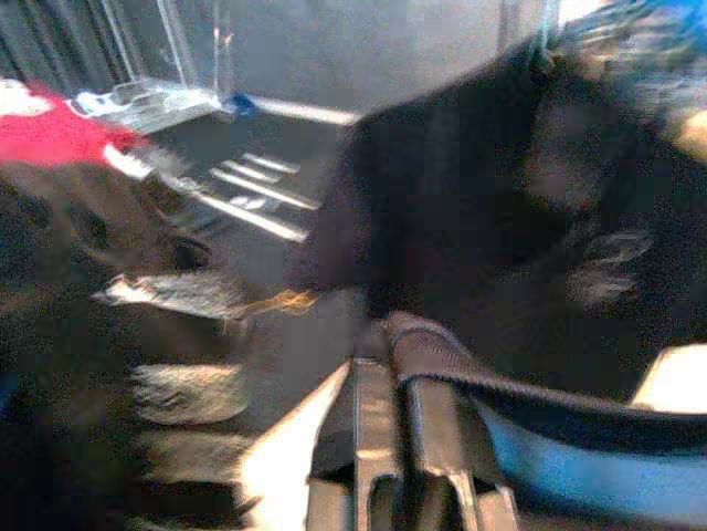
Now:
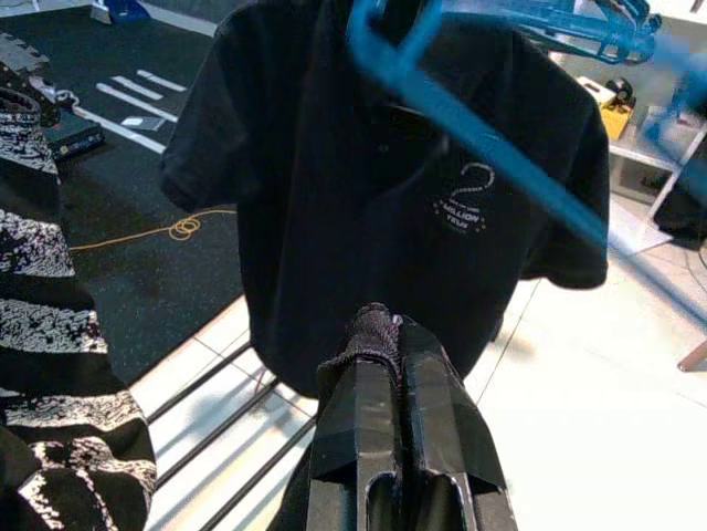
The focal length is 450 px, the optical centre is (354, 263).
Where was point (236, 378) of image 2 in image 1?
hidden
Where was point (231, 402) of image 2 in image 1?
hidden
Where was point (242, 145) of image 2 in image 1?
[363, 243]
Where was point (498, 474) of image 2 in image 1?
on the gripper
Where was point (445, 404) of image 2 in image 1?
on the gripper
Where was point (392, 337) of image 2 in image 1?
on the gripper
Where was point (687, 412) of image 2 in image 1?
out of view
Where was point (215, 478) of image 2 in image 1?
out of view
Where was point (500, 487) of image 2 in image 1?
on the gripper
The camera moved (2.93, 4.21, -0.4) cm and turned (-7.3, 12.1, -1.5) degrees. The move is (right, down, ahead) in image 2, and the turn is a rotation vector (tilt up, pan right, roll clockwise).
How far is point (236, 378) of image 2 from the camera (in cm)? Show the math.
Match in image 1: hidden, so can't triangulate
Depth by eye: about 95.4 cm
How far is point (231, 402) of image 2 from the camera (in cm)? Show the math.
Match in image 1: hidden, so can't triangulate
Depth by eye: about 91.5 cm
